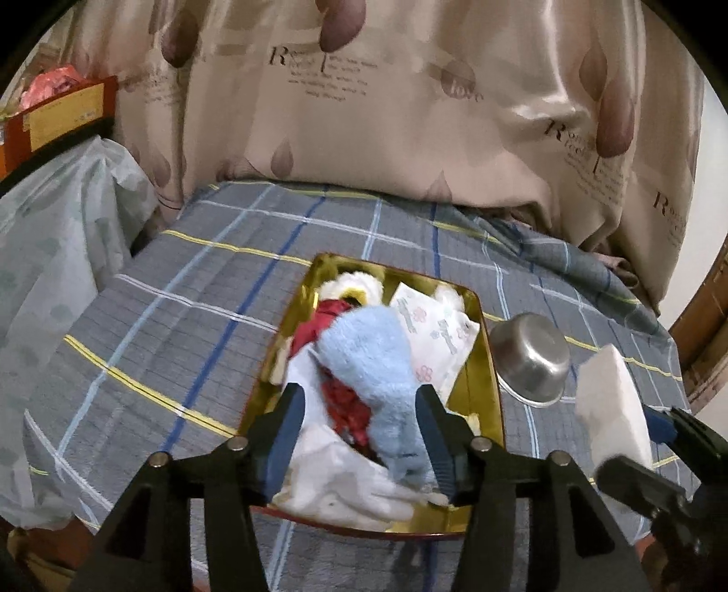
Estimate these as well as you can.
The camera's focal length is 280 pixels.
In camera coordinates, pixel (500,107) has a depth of 34.1 centimeters.
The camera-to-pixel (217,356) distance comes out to 22.6 centimeters.
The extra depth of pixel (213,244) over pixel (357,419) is 18.1 centimeters.
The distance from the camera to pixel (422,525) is 15.8 centimeters.
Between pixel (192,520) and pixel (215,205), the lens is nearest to pixel (192,520).
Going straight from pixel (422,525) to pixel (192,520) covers 16.5 centimeters.
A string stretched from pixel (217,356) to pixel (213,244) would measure 18.9 centimeters.
